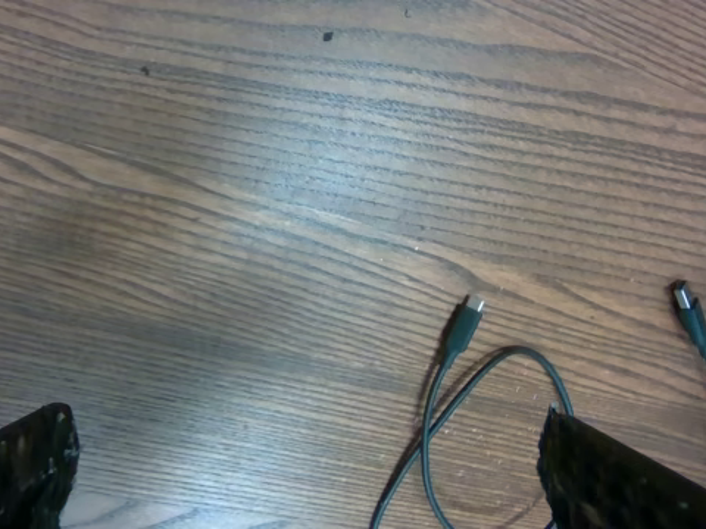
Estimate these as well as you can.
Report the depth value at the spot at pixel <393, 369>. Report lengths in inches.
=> About 10.1 in from the camera.
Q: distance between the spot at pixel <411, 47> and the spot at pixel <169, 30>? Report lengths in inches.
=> Close to 4.4 in.
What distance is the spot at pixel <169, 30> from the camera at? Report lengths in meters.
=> The depth is 0.203 m.
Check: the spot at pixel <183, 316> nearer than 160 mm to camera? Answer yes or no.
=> No
